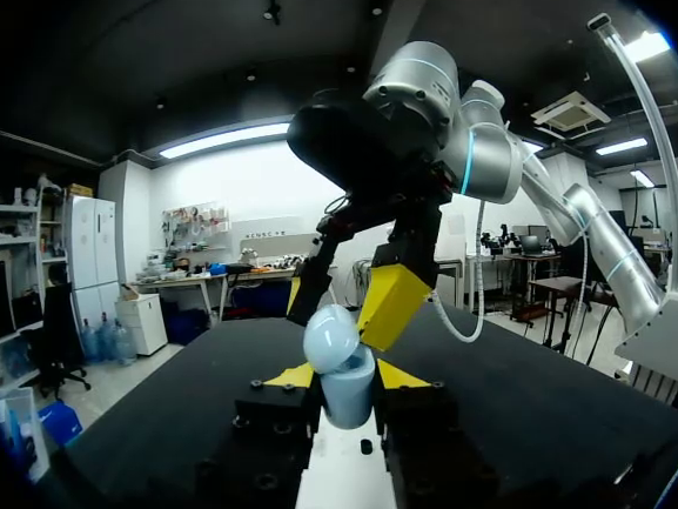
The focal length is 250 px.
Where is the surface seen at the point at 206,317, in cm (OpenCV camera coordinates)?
(-160.6, 73.7, 260.7)

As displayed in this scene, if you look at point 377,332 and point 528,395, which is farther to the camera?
point 528,395

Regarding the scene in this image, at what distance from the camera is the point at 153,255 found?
2825mm

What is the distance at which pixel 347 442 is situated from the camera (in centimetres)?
18.4

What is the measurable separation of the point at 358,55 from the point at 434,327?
9.901ft

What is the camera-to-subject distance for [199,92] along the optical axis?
236.0 cm

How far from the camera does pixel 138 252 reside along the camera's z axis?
8.868 ft

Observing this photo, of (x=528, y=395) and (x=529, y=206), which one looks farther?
(x=529, y=206)

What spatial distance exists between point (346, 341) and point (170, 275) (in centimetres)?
330.6

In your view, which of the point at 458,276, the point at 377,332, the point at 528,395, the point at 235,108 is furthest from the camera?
the point at 235,108

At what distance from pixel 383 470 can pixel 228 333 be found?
1.722 ft

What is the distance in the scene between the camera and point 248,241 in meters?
3.062

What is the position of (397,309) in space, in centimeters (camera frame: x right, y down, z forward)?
(2.6, 2.5, 10.7)

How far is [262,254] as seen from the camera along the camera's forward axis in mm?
3055

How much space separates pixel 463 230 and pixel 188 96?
13.167 ft

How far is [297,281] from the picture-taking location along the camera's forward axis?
197mm

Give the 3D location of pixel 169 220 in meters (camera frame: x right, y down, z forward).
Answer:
(-2.498, -0.537, 3.019)

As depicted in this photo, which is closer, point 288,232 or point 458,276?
point 458,276

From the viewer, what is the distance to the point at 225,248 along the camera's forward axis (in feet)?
10.026

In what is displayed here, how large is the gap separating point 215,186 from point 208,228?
59.8cm

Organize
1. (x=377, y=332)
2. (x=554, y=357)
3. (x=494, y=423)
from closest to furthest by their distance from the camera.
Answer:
(x=377, y=332) < (x=494, y=423) < (x=554, y=357)

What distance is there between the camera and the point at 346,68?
2.417m

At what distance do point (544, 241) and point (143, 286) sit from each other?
230.98 inches
